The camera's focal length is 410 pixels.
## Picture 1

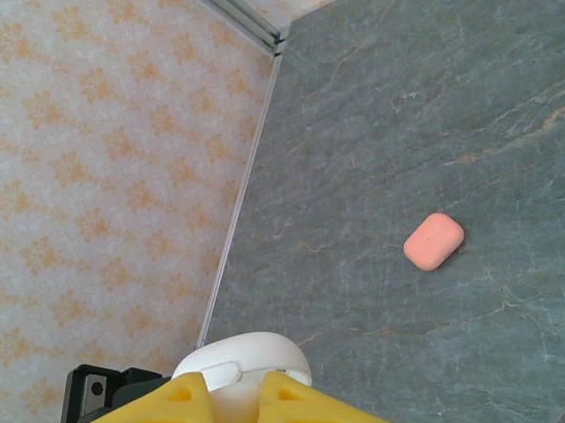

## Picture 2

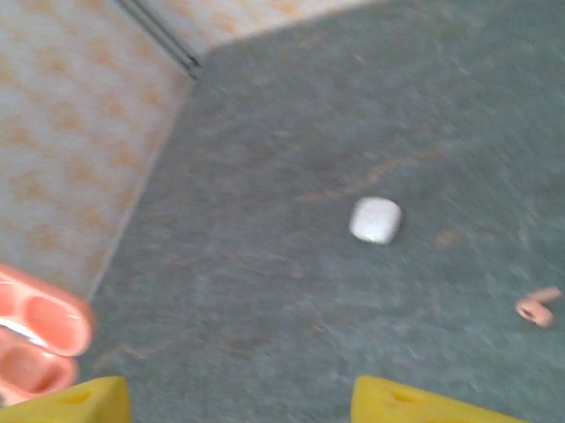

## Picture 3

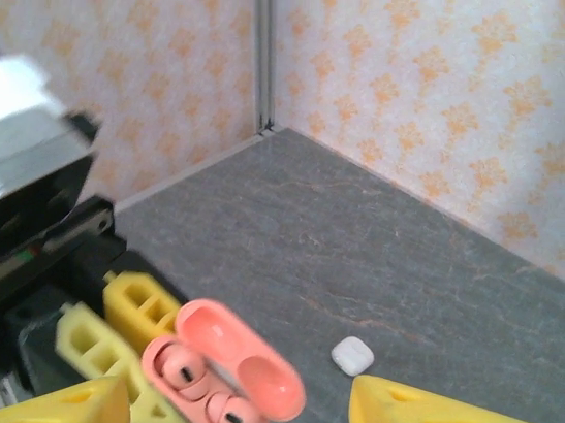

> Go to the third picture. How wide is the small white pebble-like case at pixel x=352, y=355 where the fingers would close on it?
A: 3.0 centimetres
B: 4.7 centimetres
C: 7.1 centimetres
B
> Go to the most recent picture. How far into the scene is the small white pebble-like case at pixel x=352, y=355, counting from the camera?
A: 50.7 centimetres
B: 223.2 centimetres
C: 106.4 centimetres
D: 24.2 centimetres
A
